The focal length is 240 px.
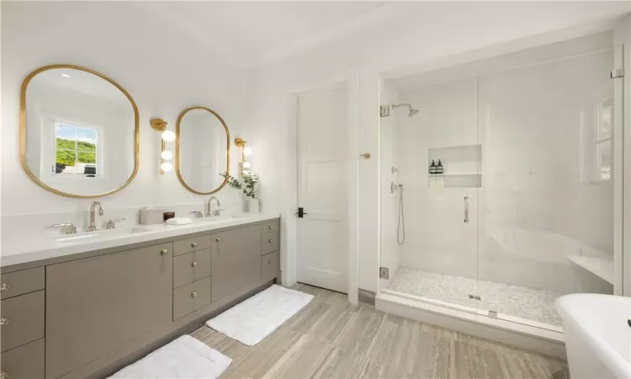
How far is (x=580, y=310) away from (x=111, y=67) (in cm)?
364

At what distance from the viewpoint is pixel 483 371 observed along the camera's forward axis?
5.04 ft

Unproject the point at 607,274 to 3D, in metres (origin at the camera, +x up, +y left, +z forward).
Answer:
(-0.64, -2.19, 1.80)

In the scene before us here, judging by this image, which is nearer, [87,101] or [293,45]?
[87,101]

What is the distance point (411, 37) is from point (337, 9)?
0.75 meters

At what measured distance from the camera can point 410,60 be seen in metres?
2.19

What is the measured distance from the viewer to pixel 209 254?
2.08 m

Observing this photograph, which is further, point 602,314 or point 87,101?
point 87,101

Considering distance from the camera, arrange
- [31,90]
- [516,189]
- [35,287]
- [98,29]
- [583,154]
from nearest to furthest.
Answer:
[35,287] → [31,90] → [98,29] → [583,154] → [516,189]

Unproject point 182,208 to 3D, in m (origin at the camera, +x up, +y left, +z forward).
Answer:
(-0.20, 1.39, 2.49)

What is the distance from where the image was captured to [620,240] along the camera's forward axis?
1634mm

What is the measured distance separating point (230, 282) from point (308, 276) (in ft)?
3.36

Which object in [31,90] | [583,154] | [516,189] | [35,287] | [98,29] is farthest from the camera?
[516,189]

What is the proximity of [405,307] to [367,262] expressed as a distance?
1.68 ft

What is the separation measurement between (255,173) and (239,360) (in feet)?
6.70

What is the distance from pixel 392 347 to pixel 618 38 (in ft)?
8.84

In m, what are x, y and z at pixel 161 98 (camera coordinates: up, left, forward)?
(0.88, 1.48, 2.31)

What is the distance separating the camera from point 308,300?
2.52 metres

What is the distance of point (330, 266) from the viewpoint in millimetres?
2834

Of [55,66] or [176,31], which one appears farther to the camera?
[176,31]

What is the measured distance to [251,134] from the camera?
3.17 m

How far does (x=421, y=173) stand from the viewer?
3221 mm

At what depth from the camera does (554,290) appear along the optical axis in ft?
8.32
